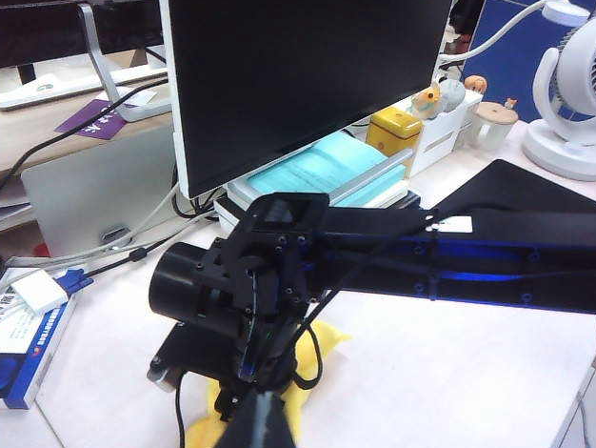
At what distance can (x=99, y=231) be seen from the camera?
62.8 cm

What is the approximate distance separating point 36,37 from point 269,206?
51.5 cm

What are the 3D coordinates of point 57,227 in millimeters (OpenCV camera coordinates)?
(-317, 4, 579)

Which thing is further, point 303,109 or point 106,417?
point 303,109

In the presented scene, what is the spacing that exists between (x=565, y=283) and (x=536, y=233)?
0.03 meters

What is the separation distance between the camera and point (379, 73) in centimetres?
63.6

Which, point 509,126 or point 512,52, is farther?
point 512,52

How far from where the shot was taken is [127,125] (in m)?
0.62

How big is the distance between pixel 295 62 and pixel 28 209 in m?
0.41

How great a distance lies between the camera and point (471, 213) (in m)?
0.26

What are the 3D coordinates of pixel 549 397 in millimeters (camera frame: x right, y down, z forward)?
(306, 210, 521)

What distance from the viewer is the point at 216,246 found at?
0.34 m

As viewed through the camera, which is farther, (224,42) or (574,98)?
(574,98)

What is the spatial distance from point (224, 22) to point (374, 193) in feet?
1.23

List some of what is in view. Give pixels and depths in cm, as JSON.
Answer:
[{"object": "rag", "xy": [308, 345], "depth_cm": 51.3}, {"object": "white fan", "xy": [568, 91], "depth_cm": 81.6}]

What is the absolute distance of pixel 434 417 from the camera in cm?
49.1

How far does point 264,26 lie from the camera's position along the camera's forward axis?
43.0 centimetres

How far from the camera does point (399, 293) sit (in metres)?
0.26
